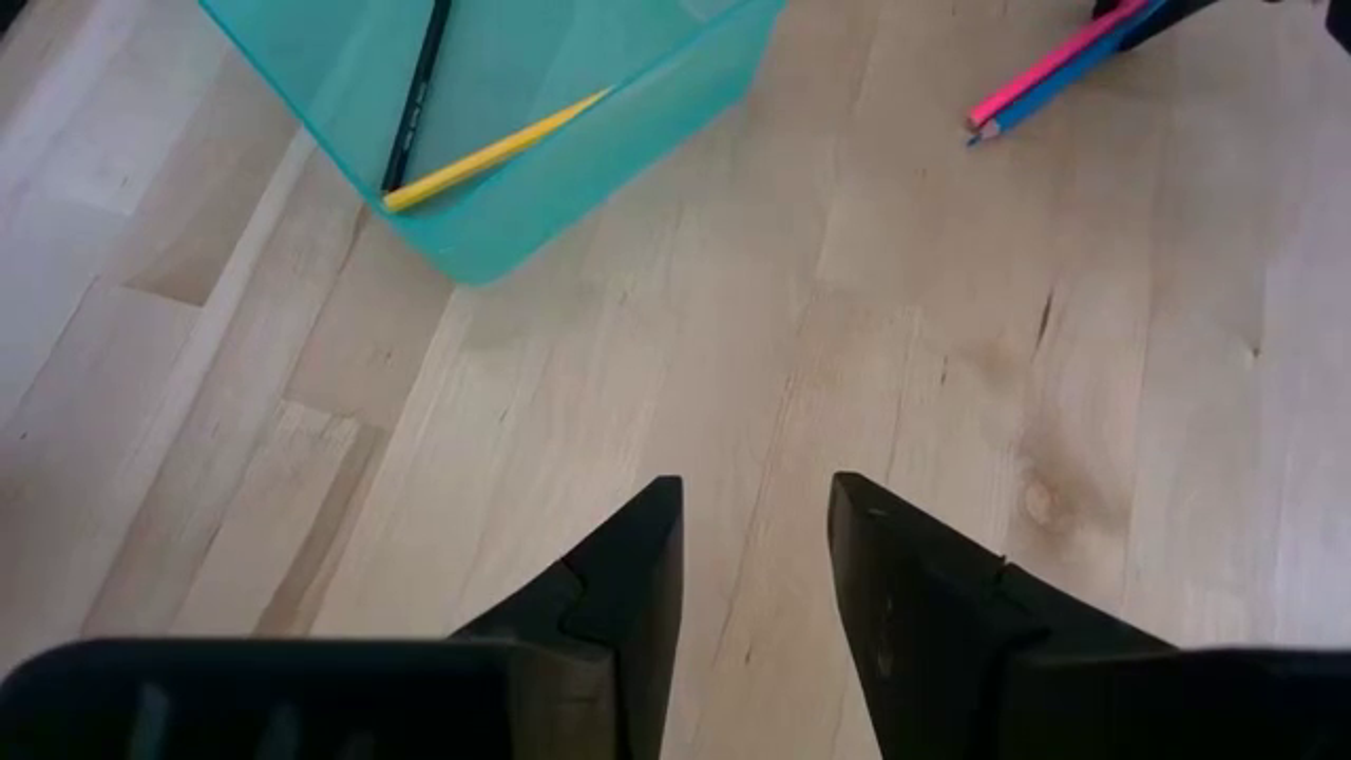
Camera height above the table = 263 mm
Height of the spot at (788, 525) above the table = 0 mm
